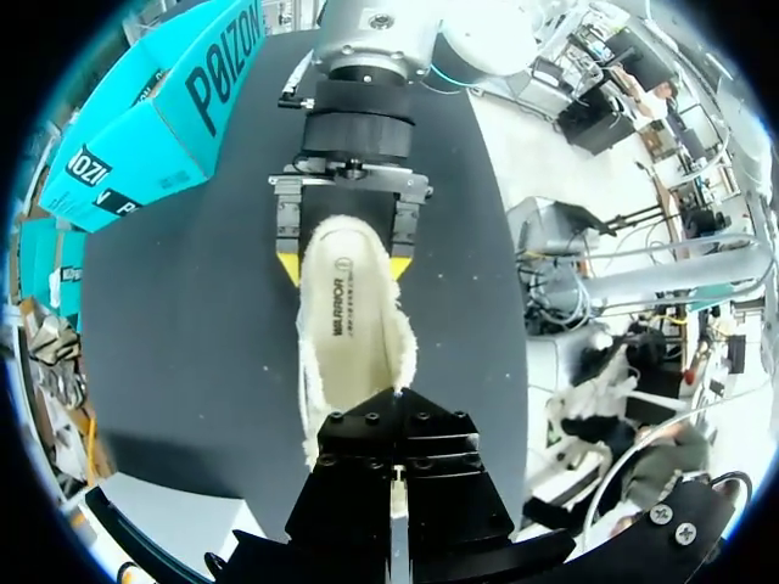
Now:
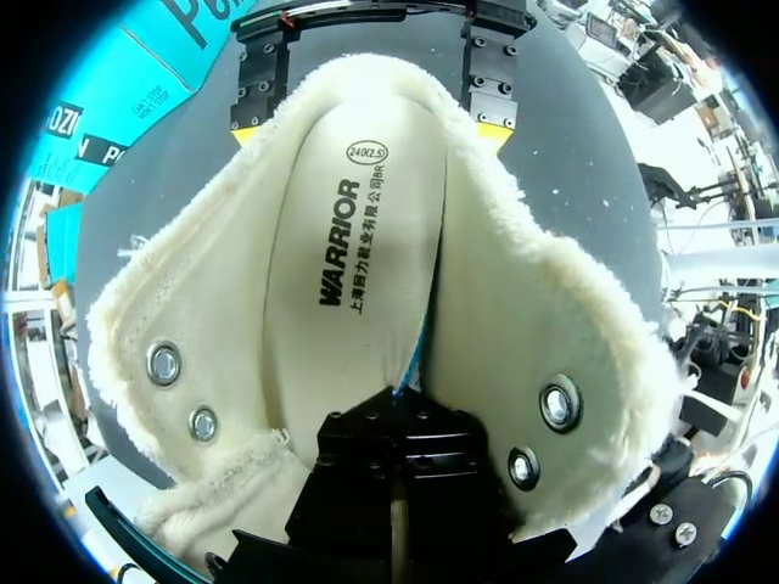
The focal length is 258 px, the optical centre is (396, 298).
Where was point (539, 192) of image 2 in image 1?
[417, 282]
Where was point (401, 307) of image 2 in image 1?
[347, 346]
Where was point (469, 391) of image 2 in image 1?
[375, 377]
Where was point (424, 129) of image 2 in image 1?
[356, 261]
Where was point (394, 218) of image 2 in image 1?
[343, 308]
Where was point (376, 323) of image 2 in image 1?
[337, 352]
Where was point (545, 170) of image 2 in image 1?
[423, 268]
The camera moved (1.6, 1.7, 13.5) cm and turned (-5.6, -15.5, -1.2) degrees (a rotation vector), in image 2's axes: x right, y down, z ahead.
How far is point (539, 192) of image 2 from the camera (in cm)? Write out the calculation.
In image 1: (417, 282)
Lens distortion: too large to triangulate
Depth ≈ 11.7 cm
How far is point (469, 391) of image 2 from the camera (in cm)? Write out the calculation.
In image 1: (375, 377)
Lens distortion: small
Without the rotation = (375, 377) rotated by (5.6, 15.5, 1.2) degrees = (444, 351)
Disparity in y = 351 - 391 = -40 px
Pixels from centre = 351 - 298 = 53 px
Depth = (focal length · move down - pixels from centre · move ahead) / disparity = (258 · 1.7 - 53 · 13.5) / (-40) = (438.6 - 715.5) / (-40) = -276.9 / (-40) = 6.9 cm
